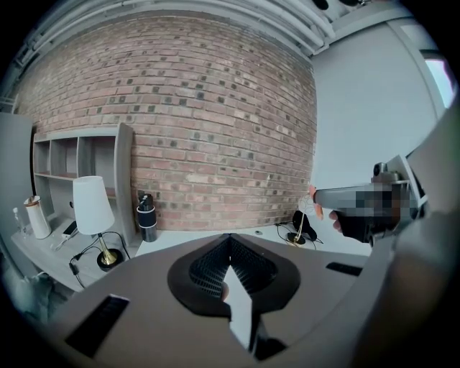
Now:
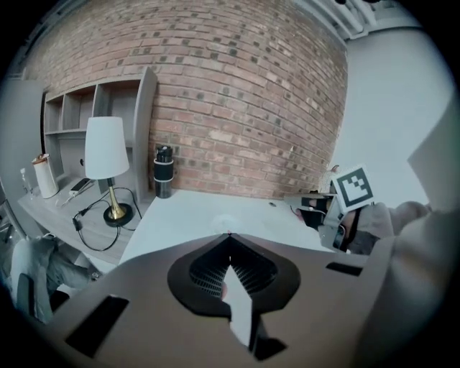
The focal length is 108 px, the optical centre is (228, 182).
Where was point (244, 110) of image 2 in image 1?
[216, 151]
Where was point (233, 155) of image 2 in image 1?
[211, 194]
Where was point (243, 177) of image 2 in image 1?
[225, 212]
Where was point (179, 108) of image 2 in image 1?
[155, 157]
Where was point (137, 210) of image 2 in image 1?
[127, 254]
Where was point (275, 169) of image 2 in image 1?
[256, 199]
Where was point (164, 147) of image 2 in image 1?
[145, 196]
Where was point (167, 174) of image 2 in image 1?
[150, 219]
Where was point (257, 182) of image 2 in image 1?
[240, 215]
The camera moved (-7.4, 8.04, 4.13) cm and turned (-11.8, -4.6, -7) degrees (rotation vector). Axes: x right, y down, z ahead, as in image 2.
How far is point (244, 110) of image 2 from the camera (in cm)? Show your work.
In image 1: (216, 151)
Lens distortion: too large to triangulate
Depth by eye ≈ 50.0 cm
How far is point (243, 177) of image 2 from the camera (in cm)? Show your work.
In image 1: (225, 212)
Lens distortion: small
With the camera's turn undone = (225, 212) rotated by (11.8, 4.6, 7) degrees = (231, 189)
Disparity in x = 231 - 243 = -12 px
Pixels from centre = 231 - 228 = 3 px
Depth = (focal length × move right - pixels from centre × move ahead) / disparity = (108 × (-7.4) - 3 × 4.13) / (-12) = (-799.2 - 12.39) / (-12) = -811.59 / (-12) = 67.6 cm
